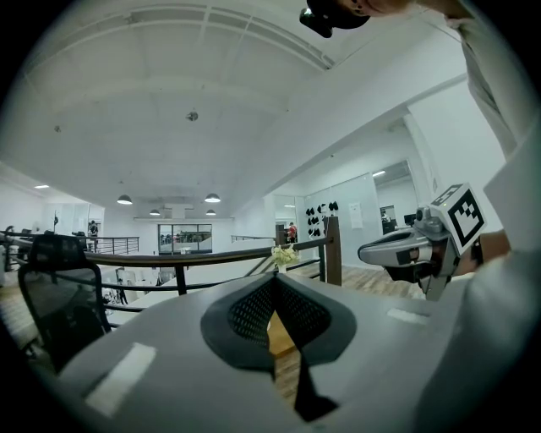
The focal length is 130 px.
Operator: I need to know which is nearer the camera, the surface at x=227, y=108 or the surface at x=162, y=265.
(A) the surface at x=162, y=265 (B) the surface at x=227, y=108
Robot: A
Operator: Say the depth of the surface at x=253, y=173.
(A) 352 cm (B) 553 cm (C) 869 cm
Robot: A
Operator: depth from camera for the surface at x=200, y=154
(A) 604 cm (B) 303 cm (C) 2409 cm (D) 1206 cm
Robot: B
